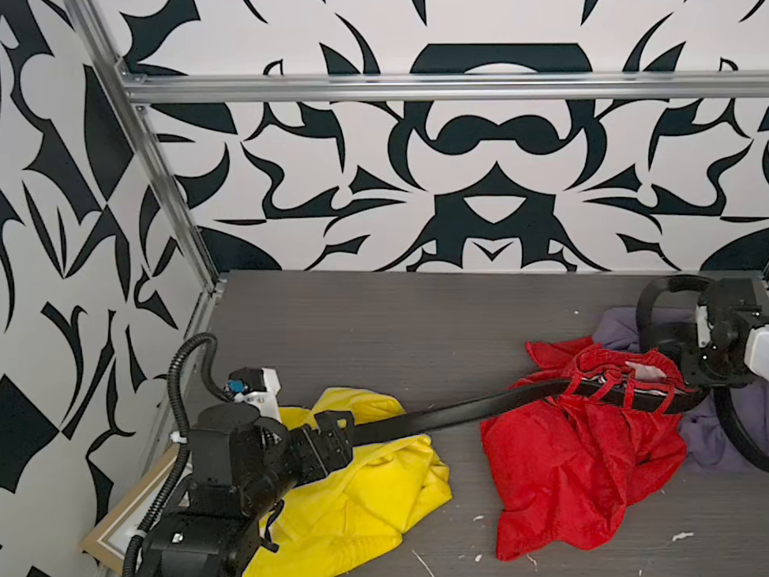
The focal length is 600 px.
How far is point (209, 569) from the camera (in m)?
0.49
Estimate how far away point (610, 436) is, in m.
0.87
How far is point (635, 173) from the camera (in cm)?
109.6
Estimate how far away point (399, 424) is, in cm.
88.5
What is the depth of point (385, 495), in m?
0.84
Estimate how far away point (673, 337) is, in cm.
92.3
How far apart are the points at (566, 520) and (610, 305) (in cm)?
54.3
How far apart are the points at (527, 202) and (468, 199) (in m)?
0.12
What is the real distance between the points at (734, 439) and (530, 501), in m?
0.35
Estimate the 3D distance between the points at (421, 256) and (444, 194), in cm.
16.1
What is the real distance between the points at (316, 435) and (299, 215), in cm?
61.1
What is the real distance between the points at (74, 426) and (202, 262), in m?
0.45
